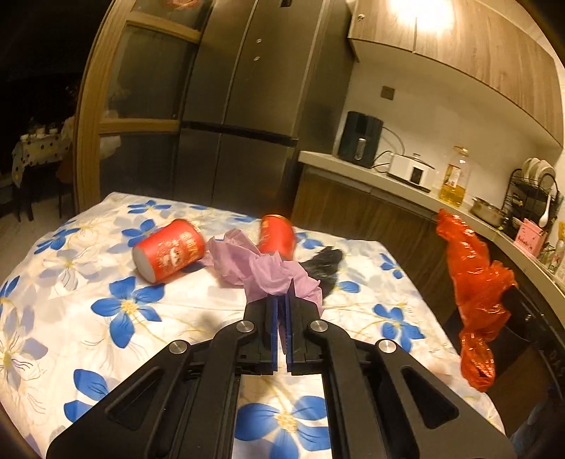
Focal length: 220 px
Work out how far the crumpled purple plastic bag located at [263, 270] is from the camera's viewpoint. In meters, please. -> about 0.102 meters
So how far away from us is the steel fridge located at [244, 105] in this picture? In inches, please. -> about 33.1 inches
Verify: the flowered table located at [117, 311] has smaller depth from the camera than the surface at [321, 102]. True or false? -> true
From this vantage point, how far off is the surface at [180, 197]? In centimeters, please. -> about 118.9 centimeters
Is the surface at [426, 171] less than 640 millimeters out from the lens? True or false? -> false
